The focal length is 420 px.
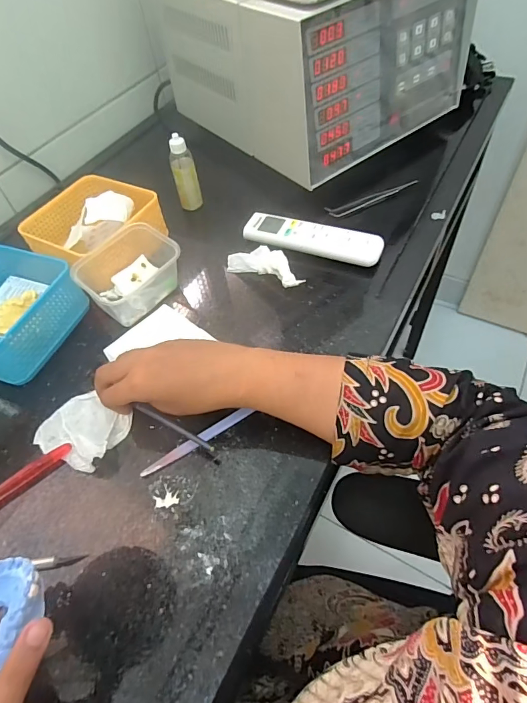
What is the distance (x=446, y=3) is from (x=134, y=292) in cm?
56.8

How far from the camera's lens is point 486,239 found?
3.792 ft

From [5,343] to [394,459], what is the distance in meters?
0.371

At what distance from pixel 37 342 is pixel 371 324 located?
0.349 meters

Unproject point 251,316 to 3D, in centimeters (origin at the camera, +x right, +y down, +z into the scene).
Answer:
(-1.4, -3.9, 46.3)

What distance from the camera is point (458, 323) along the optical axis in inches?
52.03

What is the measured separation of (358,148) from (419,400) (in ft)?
1.374

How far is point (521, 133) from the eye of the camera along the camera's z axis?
3.034ft

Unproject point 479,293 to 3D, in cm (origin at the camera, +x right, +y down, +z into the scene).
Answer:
(66.3, -18.1, 129.3)

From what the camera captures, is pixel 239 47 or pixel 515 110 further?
pixel 515 110

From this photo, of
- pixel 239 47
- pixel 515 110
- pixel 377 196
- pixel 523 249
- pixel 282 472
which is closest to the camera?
pixel 282 472

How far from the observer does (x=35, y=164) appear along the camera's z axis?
0.641m

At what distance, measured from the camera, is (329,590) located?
535mm

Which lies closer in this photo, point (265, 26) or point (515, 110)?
point (265, 26)

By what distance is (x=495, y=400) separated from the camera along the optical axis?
313 millimetres

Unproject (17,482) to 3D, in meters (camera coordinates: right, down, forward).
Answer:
(-0.217, 0.115, 0.366)

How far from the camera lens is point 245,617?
0.300 m

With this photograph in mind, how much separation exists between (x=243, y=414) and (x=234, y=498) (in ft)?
0.236

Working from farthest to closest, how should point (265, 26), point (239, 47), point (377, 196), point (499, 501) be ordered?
1. point (377, 196)
2. point (239, 47)
3. point (265, 26)
4. point (499, 501)

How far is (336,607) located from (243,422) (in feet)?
0.919

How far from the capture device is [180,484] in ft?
1.175

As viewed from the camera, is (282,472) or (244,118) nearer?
(282,472)

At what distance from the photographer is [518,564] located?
18.4 centimetres
